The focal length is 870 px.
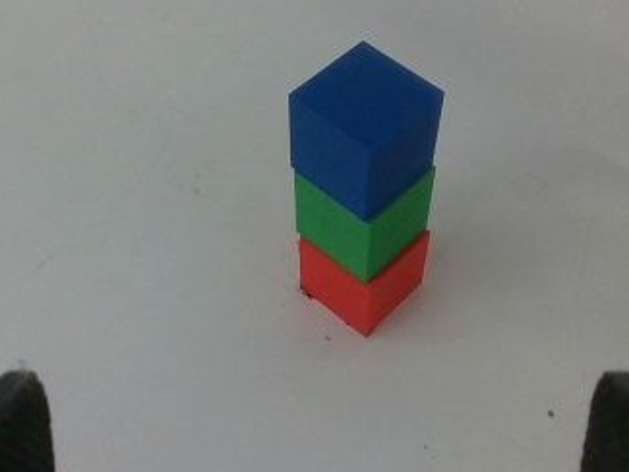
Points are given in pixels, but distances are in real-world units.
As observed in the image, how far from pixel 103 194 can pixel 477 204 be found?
0.232 meters

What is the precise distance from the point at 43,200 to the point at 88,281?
7.1cm

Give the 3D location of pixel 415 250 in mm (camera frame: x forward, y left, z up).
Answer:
(461, -52, -7)

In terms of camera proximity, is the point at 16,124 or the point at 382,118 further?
the point at 16,124

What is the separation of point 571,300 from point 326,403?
0.509 ft

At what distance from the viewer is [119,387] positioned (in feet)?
1.518

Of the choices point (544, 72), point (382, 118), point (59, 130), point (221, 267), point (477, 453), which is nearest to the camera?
point (382, 118)

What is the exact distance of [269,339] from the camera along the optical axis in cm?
48.3

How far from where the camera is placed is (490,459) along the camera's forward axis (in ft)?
1.471

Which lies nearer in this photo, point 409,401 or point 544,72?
point 409,401

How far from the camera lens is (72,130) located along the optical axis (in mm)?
570

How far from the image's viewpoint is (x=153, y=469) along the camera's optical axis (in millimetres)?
438

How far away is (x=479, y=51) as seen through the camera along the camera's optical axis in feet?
2.080

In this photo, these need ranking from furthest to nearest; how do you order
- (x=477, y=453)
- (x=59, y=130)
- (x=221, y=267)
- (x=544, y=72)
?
(x=544, y=72), (x=59, y=130), (x=221, y=267), (x=477, y=453)

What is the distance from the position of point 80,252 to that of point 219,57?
0.614 ft

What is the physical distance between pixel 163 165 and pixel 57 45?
0.469ft

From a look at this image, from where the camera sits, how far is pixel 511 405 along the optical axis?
0.467m

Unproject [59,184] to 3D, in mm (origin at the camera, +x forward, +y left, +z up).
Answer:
(542, 161, 32)

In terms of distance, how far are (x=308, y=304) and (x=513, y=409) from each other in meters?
0.122

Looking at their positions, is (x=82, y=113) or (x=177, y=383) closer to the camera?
(x=177, y=383)

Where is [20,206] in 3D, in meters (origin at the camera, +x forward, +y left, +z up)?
(0.532, 0.183, 0.019)

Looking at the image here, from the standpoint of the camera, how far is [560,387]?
474 millimetres

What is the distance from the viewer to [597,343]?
0.491m
